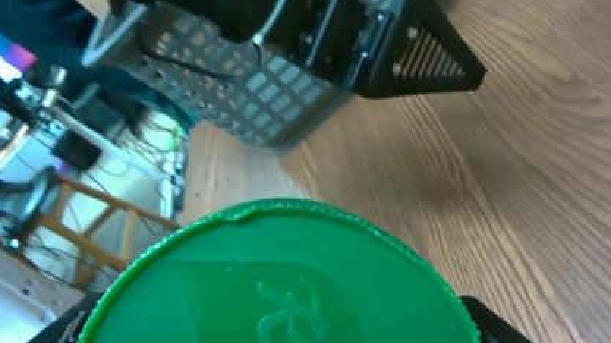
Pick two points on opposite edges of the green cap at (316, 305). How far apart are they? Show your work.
True size ≈ 5.8 cm
Opposite edges: (97, 305), (463, 305)
Size in the image = 463 − 97 = 366 px
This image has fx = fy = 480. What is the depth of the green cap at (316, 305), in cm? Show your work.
Depth = focal length × true size ÷ size in the image = 480 × 5.8 ÷ 366 = 7.6 cm
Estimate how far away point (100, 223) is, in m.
2.937
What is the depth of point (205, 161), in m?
0.835
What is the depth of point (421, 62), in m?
0.266
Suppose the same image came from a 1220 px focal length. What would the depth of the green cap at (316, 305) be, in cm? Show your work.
Depth = focal length × true size ÷ size in the image = 1220 × 5.8 ÷ 366 = 19.3 cm
